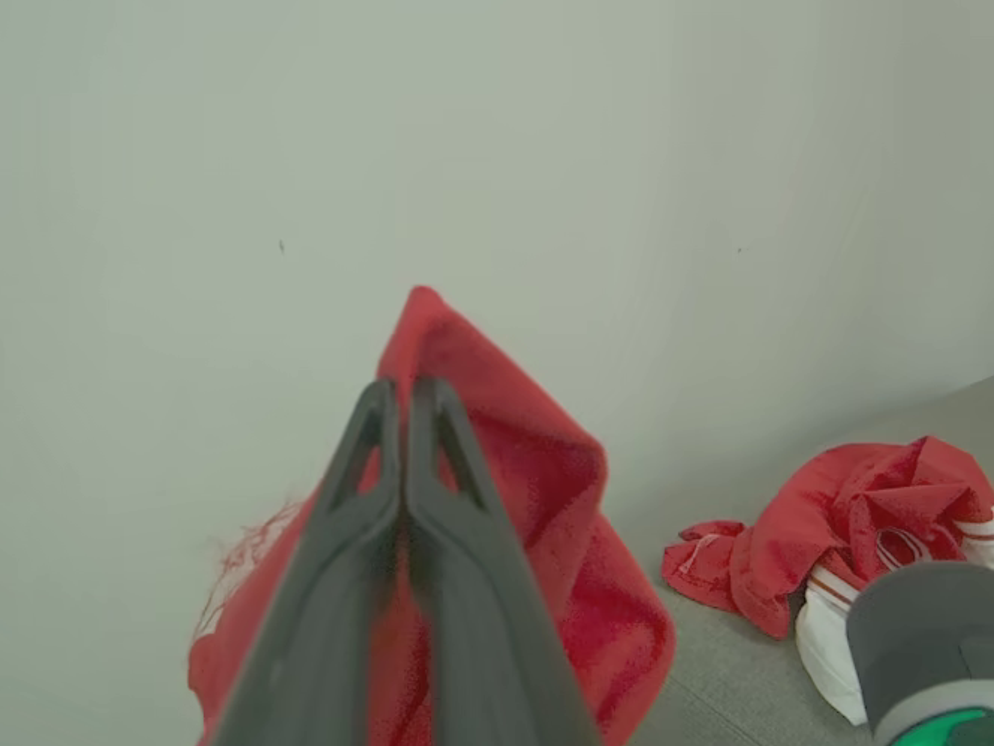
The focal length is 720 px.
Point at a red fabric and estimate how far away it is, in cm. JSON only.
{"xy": [870, 490], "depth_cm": 49.8}
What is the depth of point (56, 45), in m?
0.437
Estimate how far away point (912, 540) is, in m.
0.483
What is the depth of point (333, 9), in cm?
51.9
